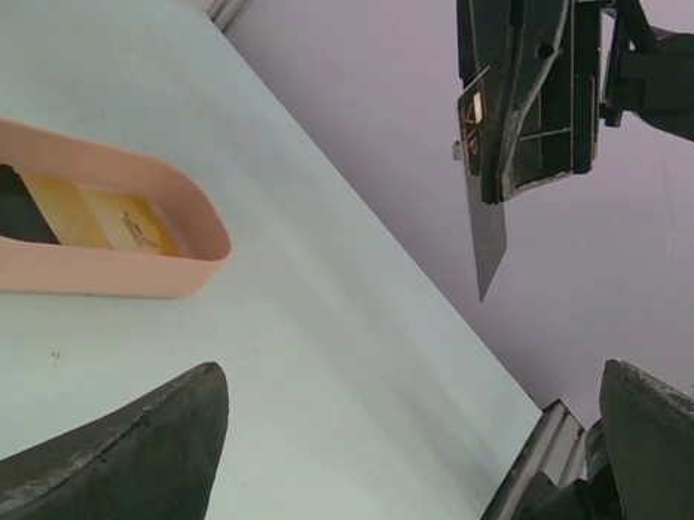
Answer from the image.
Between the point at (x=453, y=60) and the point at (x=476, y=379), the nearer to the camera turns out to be the point at (x=476, y=379).
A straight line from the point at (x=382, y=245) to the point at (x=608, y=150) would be thirty centimetres long.
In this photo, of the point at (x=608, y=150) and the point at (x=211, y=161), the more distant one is the point at (x=608, y=150).
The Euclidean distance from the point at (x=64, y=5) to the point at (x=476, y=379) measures fifty-five centimetres.
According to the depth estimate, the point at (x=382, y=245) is seventy-seven centimetres from the camera.
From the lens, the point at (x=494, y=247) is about twenty-eight centimetres away.
